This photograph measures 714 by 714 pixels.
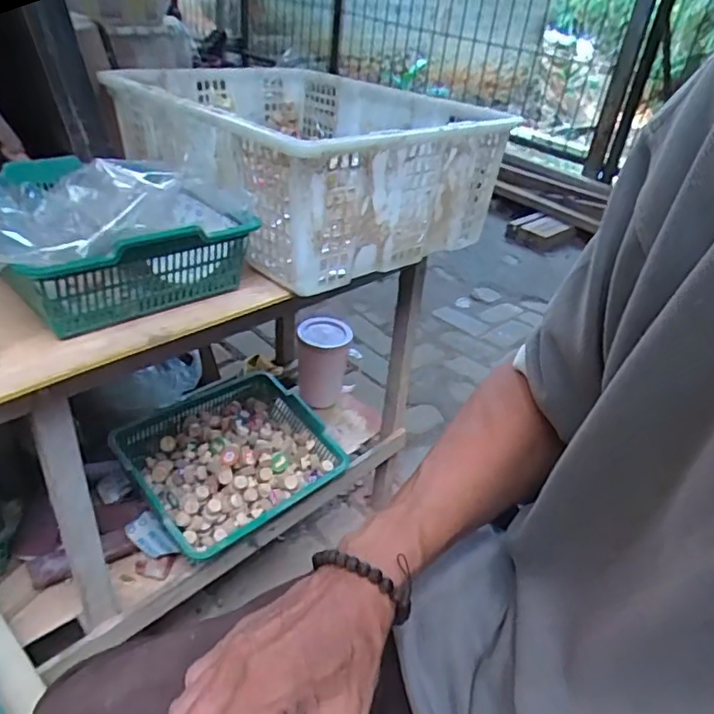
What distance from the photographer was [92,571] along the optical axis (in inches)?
24.93

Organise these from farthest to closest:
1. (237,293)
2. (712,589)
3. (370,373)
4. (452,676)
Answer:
(370,373) → (237,293) → (452,676) → (712,589)

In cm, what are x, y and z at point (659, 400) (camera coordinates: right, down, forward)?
(13.3, 1.9, 25.2)

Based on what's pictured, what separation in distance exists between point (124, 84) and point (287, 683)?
2.478 feet

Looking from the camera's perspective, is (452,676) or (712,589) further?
(452,676)

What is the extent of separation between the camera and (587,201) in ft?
8.36

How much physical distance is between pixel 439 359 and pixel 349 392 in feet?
1.92

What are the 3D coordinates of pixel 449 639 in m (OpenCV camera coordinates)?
(0.061, 0.185, 0.377)

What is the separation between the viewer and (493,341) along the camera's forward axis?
1.77 m

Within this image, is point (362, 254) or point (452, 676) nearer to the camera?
point (452, 676)

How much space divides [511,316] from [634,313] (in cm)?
170.4

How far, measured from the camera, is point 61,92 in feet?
2.50

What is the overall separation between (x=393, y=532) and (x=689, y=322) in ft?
0.67

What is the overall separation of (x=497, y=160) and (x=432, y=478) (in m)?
0.50

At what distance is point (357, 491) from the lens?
1.14 m

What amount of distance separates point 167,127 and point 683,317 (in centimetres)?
67.2

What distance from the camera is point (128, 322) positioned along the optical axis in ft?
1.79

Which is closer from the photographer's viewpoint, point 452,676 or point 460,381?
point 452,676

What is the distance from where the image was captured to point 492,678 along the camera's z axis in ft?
1.09

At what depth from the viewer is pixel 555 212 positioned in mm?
2577

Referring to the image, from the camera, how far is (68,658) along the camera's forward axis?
64.8cm

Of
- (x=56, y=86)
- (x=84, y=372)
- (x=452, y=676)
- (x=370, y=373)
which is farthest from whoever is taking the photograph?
(x=370, y=373)

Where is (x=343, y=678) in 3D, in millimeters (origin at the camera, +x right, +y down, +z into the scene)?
(-7, 165, 296)
